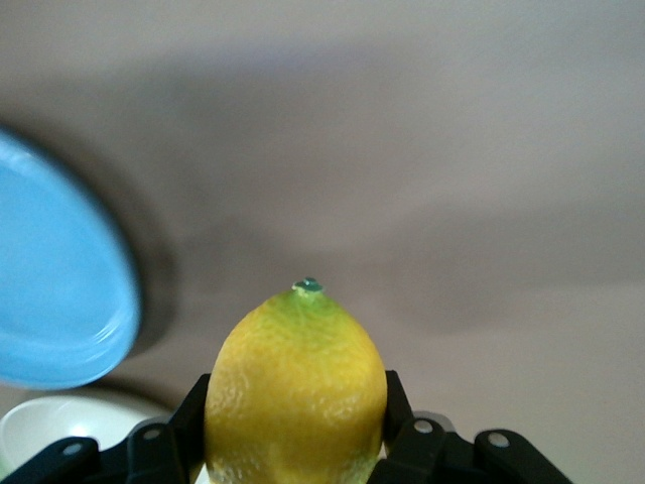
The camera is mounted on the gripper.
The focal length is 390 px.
Estimate depth: the lemon at (296, 388). Reply in plain English.
The lemon at (296, 388) has a depth from the camera of 11 centimeters.

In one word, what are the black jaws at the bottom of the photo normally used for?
Gripping

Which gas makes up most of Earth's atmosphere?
Nitrogen makes up most of Earth's atmosphere.

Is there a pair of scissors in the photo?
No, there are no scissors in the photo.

Tell me the distance from the viewpoint to the blue plate at (55, 293). Reply in plain English.
The blue plate at (55, 293) has a depth from the camera of 27 centimeters.

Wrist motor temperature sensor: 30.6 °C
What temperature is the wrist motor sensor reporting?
The wrist motor sensor is reporting 30.6 °C.

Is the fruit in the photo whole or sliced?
The fruit is whole.

